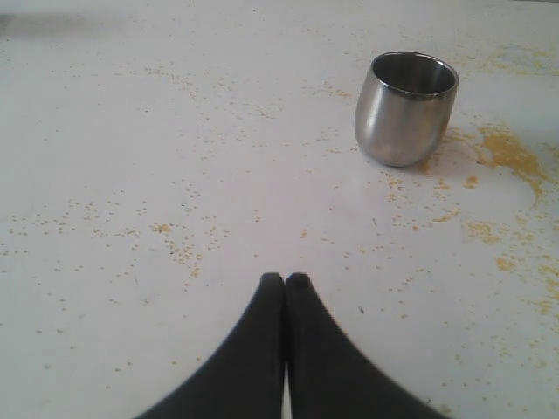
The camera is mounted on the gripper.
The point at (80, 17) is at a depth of 21.1in.
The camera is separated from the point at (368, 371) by 2.8in.
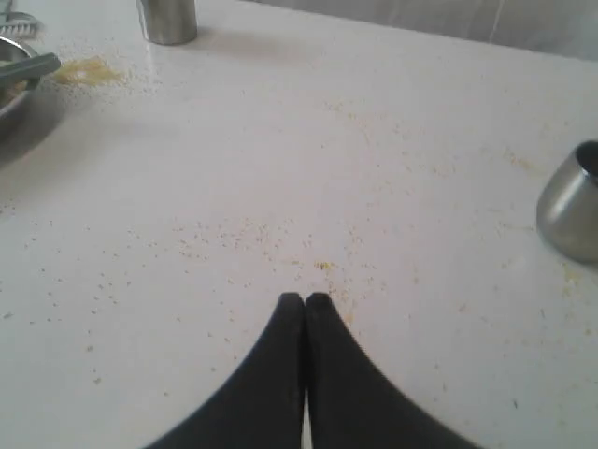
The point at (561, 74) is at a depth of 22.9in.
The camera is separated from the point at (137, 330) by 11.0in.
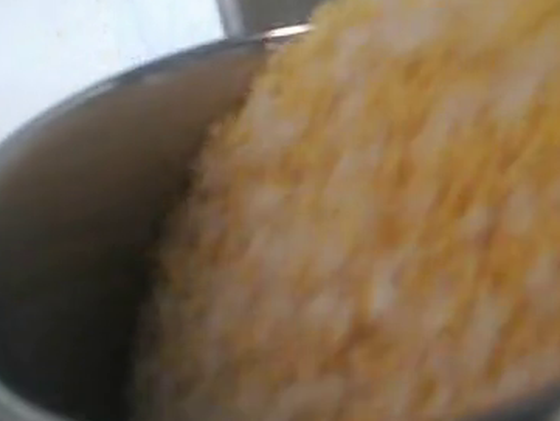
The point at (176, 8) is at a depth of 12.2in.
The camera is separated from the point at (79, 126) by 4.3in.
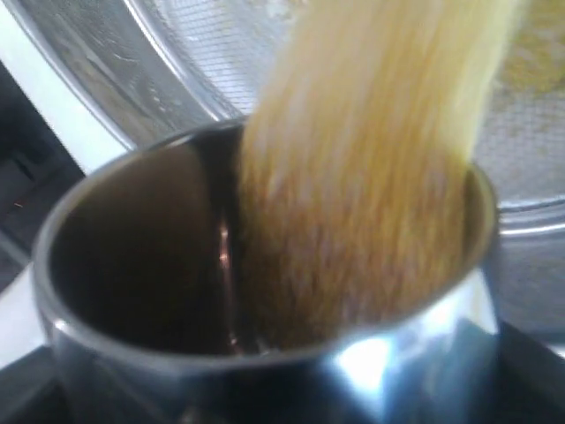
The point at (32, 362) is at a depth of 2.7in.
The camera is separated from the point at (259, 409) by 2.2in.
